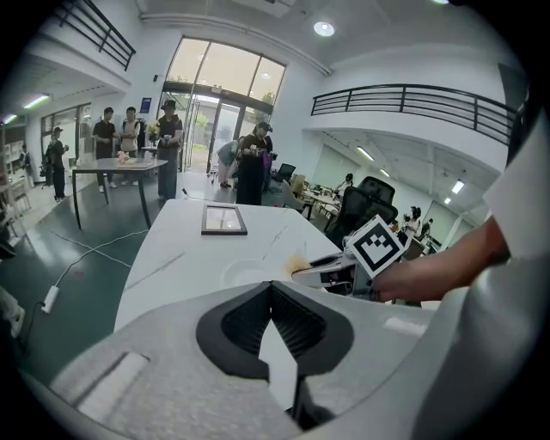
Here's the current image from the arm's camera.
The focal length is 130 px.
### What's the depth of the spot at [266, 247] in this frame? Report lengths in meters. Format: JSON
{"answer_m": 0.42}

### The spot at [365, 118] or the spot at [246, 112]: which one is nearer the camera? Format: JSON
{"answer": "spot at [365, 118]"}

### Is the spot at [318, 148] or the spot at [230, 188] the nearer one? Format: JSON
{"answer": "spot at [230, 188]"}

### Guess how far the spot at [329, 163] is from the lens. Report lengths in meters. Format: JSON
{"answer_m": 5.08}

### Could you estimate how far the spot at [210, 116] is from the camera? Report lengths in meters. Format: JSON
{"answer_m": 3.17}

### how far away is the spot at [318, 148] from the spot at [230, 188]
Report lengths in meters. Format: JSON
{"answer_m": 3.78}

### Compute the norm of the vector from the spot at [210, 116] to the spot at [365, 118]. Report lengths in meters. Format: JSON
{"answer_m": 4.27}

